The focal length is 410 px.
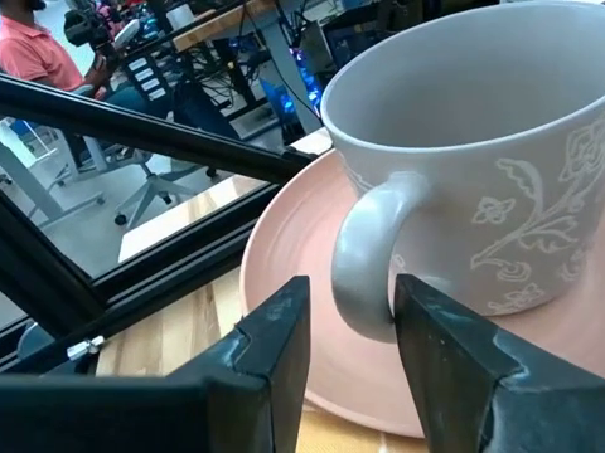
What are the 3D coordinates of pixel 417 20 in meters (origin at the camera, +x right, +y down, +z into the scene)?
(0.083, -0.148, 0.288)

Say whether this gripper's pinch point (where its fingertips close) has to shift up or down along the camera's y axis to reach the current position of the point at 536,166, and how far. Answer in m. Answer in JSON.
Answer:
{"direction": "up", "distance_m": 0.033}

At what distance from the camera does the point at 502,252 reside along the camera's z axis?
11.8 cm

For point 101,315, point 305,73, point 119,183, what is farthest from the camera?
point 119,183

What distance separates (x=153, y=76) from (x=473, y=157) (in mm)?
1683

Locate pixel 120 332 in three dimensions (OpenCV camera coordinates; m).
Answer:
(-0.144, 0.084, 0.326)

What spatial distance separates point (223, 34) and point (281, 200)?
1533 millimetres

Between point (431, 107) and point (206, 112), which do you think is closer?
point (431, 107)

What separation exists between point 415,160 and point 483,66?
0.257 feet

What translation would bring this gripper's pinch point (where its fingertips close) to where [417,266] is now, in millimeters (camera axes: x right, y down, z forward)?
(23, -5, 21)

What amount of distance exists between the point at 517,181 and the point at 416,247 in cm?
3.5

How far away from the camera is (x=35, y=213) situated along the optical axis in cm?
290.8

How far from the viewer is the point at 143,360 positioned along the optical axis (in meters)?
0.286

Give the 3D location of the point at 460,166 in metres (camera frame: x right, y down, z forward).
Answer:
(0.038, -0.015, 0.097)

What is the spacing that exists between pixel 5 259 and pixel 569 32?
0.331 meters

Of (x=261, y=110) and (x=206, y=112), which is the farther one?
(x=261, y=110)

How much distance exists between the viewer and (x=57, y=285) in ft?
0.980

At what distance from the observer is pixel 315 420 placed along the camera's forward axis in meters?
0.141

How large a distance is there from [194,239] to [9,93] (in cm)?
16.9

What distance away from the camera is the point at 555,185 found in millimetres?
102

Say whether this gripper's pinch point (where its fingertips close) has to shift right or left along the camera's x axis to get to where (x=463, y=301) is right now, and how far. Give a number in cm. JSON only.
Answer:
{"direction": "right", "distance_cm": 4.1}

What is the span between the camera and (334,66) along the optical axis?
2.265 meters

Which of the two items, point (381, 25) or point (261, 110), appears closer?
point (381, 25)

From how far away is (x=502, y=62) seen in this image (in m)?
0.145

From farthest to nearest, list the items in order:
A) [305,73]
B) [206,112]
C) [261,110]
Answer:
[261,110], [305,73], [206,112]

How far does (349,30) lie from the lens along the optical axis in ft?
7.303

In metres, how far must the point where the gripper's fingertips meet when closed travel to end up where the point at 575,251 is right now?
0.077
